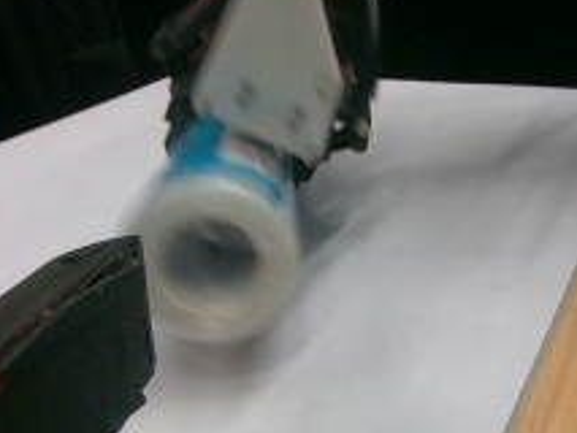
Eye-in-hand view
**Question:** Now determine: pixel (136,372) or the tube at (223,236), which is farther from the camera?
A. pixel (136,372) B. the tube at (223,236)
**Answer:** B.

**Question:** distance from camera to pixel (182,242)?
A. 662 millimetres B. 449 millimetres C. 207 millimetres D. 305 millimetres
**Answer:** C.

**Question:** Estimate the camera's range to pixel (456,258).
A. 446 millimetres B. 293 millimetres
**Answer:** B.

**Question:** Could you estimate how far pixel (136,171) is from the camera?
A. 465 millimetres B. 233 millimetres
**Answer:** A.

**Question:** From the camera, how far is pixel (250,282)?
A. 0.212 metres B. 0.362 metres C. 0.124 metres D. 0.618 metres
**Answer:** A.

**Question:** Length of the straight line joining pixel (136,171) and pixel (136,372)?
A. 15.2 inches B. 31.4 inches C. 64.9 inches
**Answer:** A.

